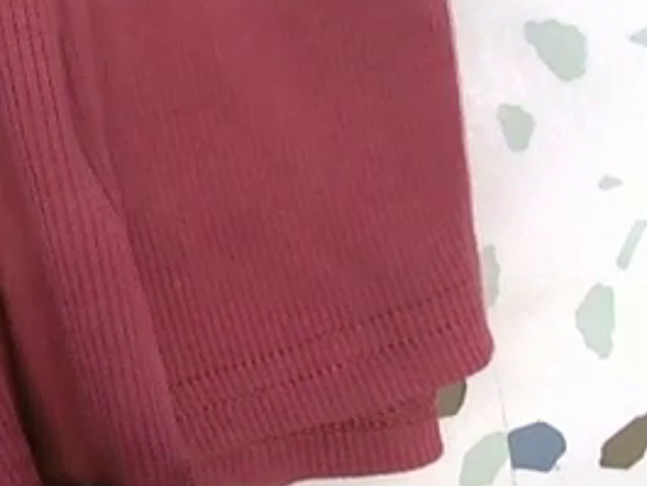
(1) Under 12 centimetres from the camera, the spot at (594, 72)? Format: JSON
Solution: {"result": false}
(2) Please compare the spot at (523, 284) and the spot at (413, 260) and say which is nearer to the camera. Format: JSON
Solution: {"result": "spot at (413, 260)"}
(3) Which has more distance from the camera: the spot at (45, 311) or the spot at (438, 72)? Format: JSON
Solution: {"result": "spot at (438, 72)"}
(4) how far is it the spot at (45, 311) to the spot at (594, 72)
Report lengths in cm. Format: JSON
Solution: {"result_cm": 11.7}
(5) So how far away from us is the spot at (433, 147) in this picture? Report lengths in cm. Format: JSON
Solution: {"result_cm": 16.7}
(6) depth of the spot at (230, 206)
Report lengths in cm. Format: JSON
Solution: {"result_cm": 15.7}
